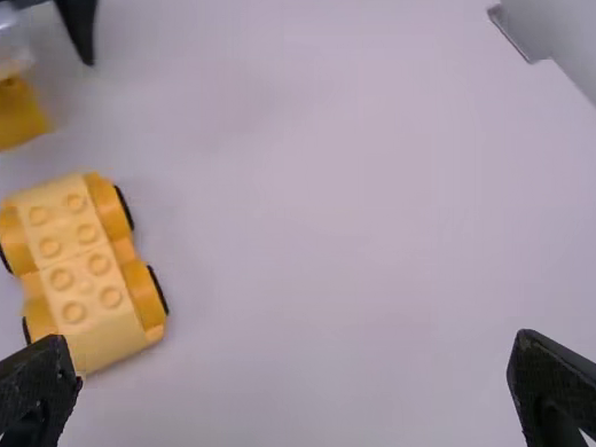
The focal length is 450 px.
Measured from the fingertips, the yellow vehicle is 133 millimetres away.
